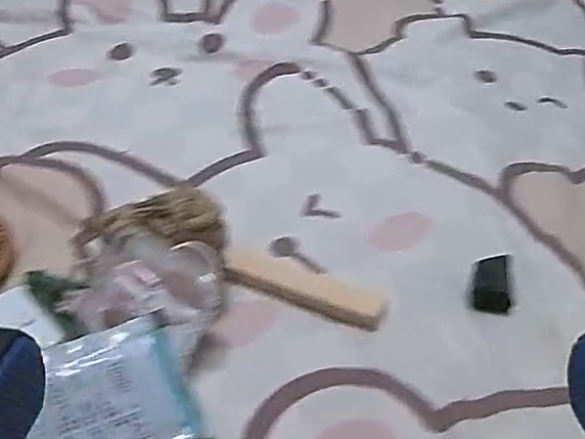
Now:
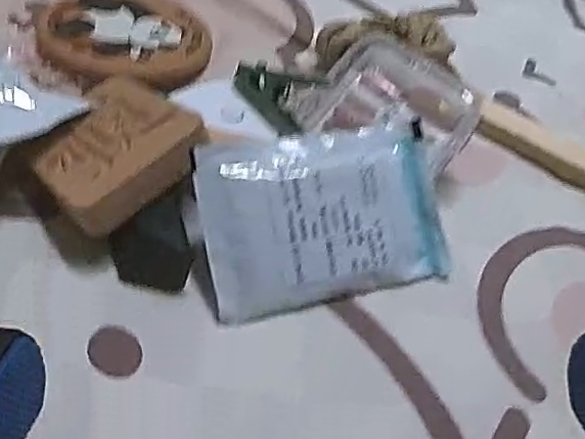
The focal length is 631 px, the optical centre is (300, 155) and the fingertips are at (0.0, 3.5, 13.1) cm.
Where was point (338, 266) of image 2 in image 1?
out of view
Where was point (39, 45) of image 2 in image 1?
out of view
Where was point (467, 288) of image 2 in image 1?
out of view
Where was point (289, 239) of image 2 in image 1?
[63, 431]
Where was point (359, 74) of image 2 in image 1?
[122, 267]
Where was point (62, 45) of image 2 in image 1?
out of view
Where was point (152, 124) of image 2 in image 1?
out of view
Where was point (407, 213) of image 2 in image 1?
[164, 392]
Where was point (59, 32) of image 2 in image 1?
out of view
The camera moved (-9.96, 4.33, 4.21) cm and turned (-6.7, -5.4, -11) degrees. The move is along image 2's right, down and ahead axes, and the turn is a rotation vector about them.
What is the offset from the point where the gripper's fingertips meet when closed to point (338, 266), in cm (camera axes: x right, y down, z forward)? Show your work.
In image 1: out of view, so can't triangulate
Depth by eye: about 23.9 cm
Right of the camera = (x - centre x) * depth / focal length = (338 - 300) * 23.9 / 631 = 1.4 cm
Down from the camera = (y - centre y) * depth / focal length = (266 - 155) * 23.9 / 631 = 4.2 cm
Offset = (right, down, depth) - fingertips = (1.4, 4.2, 23.9) - (0.0, 3.5, 13.1) = (1.4, 0.7, 10.8) cm
Between the fingers? no
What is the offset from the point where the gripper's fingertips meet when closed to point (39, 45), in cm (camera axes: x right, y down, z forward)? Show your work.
In image 1: out of view, so can't triangulate
Depth by eye: about 30.0 cm
Right of the camera: about -13.4 cm
Down from the camera: about -5.6 cm
Offset = (right, down, depth) - fingertips = (-13.4, -5.6, 30.0) - (0.0, 3.5, 13.1) = (-13.4, -9.1, 16.9) cm
Between the fingers? no
